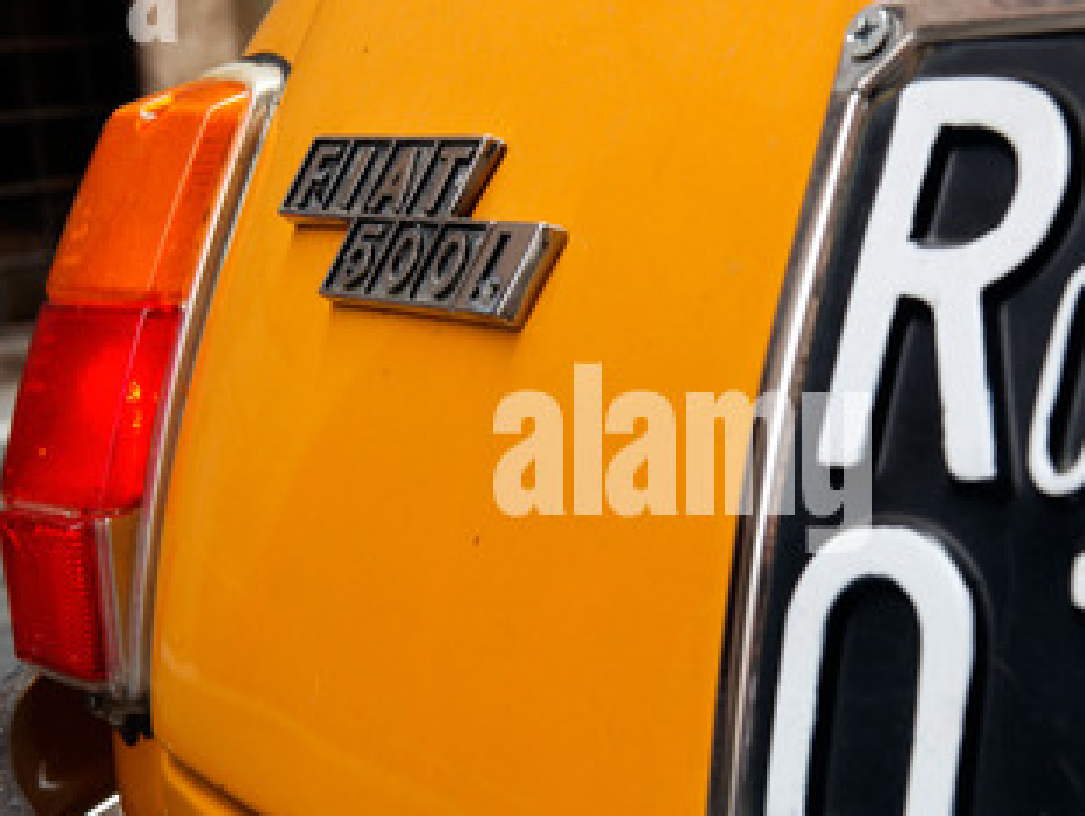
Question: Camera distance of the chrome trim strip @ 180,379? Report lengths in centimeters. Tell me briefly.
Answer: Seen from the camera, the chrome trim strip @ 180,379 lies at a depth of 75.1 centimetres.

Question: Actual length of the red tail light lens @ 106,376, please. Report lengths in centimeters. Tell me briefly.
Answer: The maximum extent of the red tail light lens @ 106,376 is roughly 16.1 centimetres.

Question: Along the viewing direction, how far away is the red tail light lens @ 106,376? Report lengths in centimeters. Tell me briefly.
Answer: The distance from the camera to the red tail light lens @ 106,376 is 76.5 centimetres.

Question: What's the real length of the chrome trim strip @ 180,379, longest dimension? Report lengths in centimeters. Tell me briefly.
Answer: At full length, the chrome trim strip @ 180,379 measures close to 18.3 centimetres.

